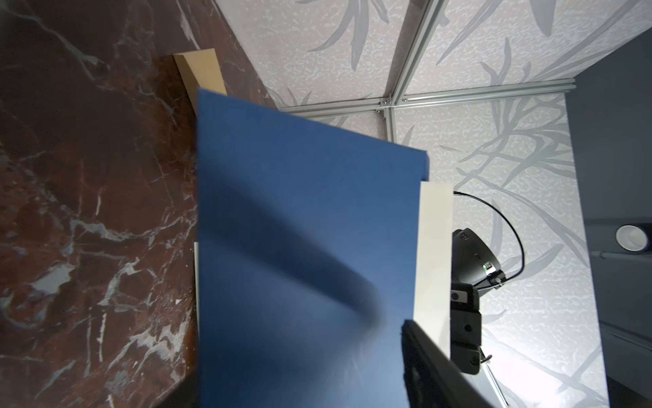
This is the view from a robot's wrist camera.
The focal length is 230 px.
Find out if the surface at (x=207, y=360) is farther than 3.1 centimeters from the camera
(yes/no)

Yes

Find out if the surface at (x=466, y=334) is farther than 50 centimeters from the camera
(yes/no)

No

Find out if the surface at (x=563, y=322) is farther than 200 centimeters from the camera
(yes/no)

No

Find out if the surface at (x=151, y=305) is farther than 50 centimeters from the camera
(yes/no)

No

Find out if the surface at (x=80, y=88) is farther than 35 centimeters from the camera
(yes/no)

No

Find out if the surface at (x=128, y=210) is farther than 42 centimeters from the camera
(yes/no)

No

